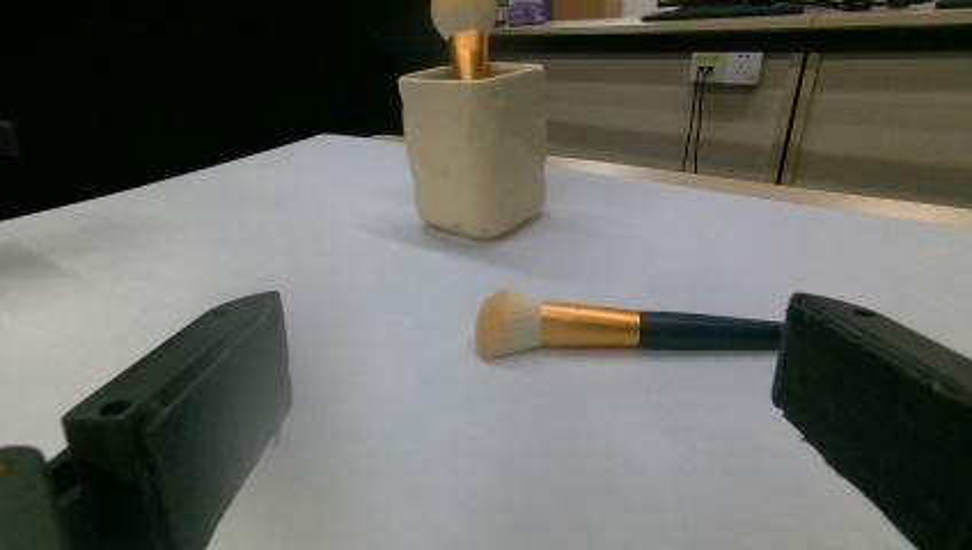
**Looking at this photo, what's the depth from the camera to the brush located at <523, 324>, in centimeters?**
Approx. 23.3 centimeters.

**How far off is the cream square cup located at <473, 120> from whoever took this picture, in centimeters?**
Approx. 30.6 centimeters.

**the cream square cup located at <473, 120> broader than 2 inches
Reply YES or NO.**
YES.

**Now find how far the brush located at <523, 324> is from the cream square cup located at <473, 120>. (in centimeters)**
Approx. 14.1 centimeters.

